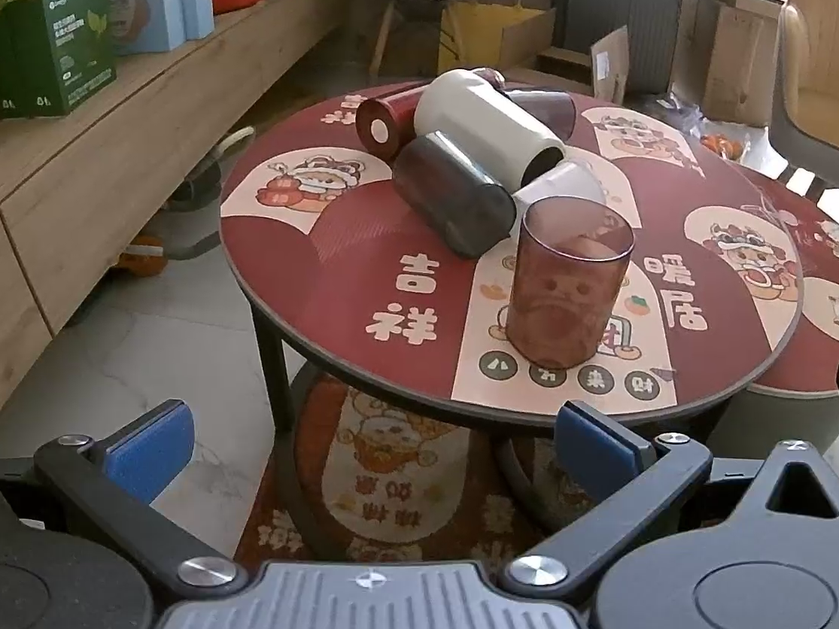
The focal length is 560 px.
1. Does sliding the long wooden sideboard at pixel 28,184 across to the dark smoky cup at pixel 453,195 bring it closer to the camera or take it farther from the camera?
closer
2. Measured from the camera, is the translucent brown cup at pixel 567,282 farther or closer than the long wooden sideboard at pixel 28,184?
closer
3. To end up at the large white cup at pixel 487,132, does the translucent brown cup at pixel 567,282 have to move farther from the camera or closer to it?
farther
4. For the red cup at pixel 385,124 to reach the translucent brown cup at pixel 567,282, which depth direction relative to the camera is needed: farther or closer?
closer
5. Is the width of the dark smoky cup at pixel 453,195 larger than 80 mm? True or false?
false
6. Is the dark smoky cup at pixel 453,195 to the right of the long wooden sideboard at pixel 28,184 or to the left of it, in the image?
right
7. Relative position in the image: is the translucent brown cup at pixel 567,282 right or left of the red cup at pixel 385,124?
right
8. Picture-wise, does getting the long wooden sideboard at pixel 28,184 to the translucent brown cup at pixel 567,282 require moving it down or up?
down
